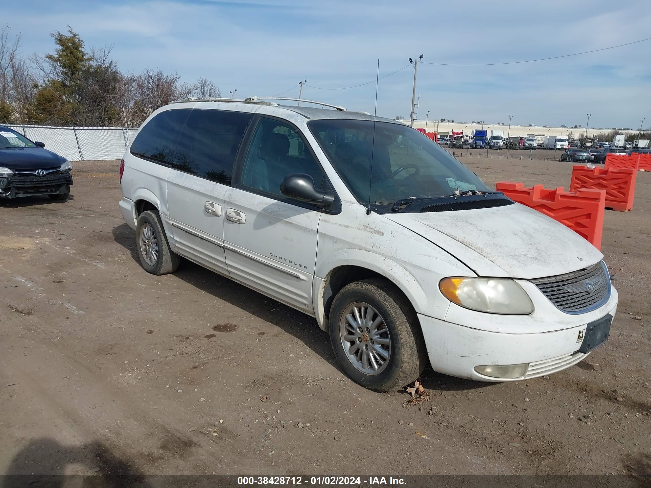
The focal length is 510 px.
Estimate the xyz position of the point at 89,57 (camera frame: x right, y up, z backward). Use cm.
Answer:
(-1451, 1144, -3130)

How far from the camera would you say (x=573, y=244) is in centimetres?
367

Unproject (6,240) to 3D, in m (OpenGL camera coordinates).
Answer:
(-4.78, 0.05, -7.63)

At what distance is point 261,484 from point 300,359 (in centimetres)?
143

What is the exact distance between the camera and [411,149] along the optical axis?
452 centimetres

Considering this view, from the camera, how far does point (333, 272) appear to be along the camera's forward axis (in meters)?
3.79

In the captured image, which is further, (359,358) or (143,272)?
(143,272)

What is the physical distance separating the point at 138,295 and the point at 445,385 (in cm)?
334

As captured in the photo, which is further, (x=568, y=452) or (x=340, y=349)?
(x=340, y=349)

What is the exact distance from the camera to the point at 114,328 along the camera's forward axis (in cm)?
455

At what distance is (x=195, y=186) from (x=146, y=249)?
1.60 m

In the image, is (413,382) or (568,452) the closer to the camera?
(568,452)

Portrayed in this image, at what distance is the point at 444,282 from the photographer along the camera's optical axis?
122 inches

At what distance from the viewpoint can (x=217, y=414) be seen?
10.8 ft

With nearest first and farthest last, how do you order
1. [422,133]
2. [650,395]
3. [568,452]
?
[568,452], [650,395], [422,133]

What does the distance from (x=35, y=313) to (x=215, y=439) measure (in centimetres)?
281

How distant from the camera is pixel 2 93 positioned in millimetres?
32531

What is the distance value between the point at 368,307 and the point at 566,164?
4215cm

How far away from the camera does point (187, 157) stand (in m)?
5.17

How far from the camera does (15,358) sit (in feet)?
12.9

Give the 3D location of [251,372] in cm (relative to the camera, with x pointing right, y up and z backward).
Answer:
(-56, -97, -386)

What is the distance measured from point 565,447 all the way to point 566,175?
27.0 m

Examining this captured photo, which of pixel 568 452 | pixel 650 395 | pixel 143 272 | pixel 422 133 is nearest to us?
pixel 568 452
